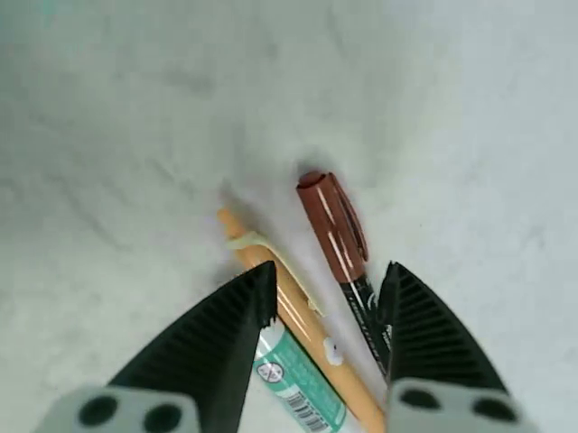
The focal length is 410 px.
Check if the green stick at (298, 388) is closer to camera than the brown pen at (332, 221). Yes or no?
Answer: No.
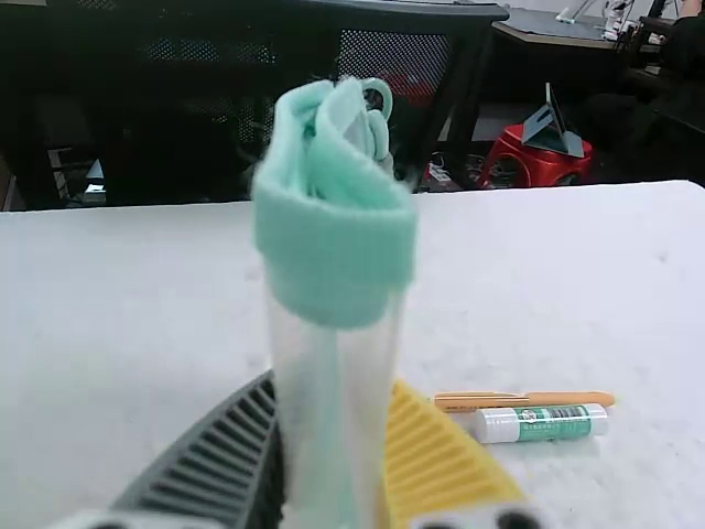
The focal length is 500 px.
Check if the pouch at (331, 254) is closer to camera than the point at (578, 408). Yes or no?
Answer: Yes.
